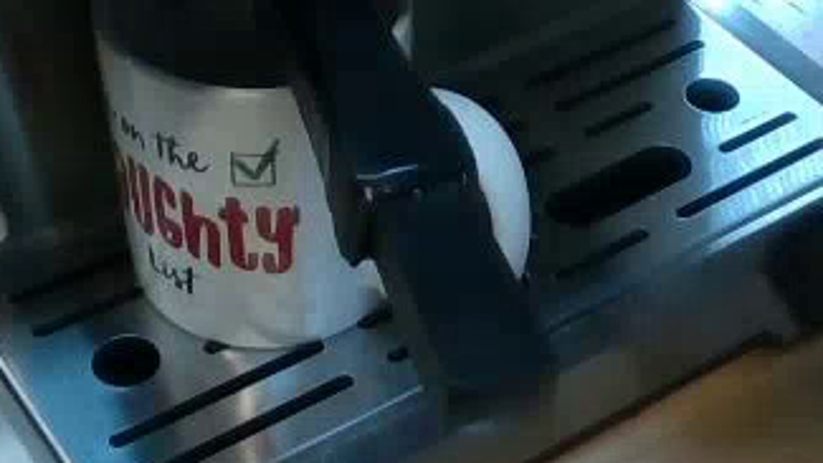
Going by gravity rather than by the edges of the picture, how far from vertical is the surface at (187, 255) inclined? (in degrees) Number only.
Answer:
1
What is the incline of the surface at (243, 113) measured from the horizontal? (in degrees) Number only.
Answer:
83
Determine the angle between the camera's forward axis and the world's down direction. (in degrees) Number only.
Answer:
46
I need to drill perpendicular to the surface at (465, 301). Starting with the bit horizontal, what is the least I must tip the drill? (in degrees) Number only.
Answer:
89
